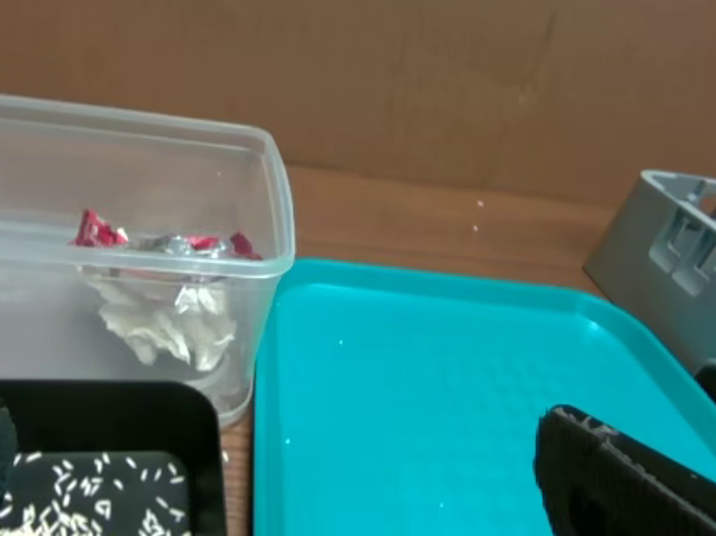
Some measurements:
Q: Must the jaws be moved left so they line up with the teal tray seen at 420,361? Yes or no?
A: no
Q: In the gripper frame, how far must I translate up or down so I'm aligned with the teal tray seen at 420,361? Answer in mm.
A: 166 mm down
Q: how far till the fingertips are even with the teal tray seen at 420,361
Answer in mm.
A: around 222 mm
